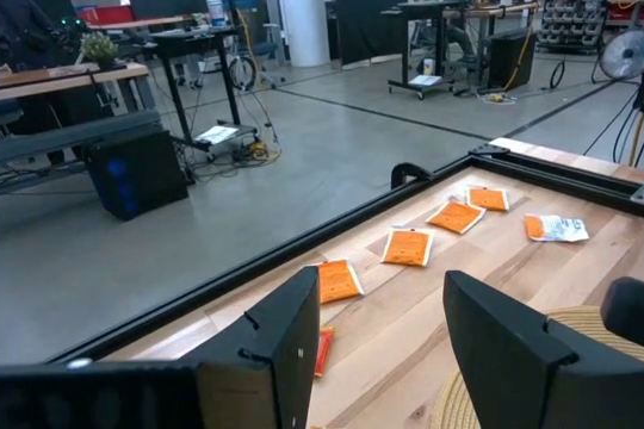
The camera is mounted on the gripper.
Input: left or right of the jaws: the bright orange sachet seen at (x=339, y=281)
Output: Left.
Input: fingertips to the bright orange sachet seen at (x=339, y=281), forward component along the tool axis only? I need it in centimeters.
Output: That'd be 34.2 cm.
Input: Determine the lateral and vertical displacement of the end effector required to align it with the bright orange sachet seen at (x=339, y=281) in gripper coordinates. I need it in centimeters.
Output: Go 2.7 cm to the left and 19.1 cm down.
